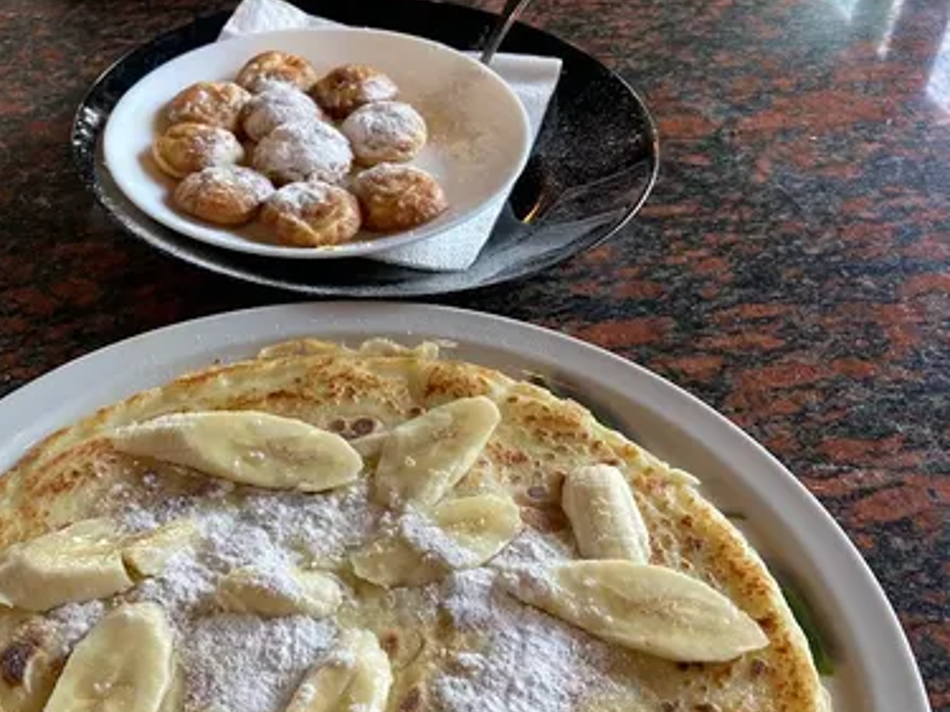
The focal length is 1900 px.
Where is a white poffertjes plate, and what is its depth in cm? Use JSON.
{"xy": [421, 79], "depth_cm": 82.6}
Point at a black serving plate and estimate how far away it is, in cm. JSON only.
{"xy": [533, 219], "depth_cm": 75.6}
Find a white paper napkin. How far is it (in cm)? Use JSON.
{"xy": [507, 67], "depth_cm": 83.2}
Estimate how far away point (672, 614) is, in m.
0.614
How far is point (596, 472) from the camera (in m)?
0.648
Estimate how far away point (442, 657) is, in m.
0.612
